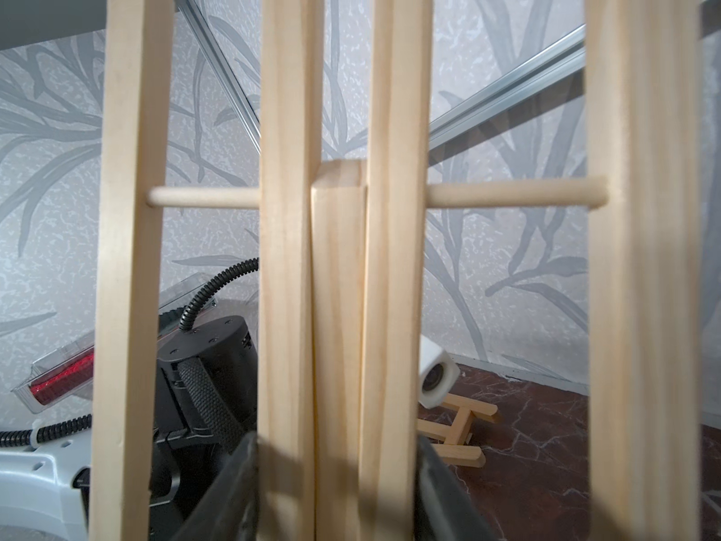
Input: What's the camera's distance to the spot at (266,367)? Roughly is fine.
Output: 71 mm
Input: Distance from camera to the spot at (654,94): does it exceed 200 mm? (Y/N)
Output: N
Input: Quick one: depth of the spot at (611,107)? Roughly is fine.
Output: 71 mm
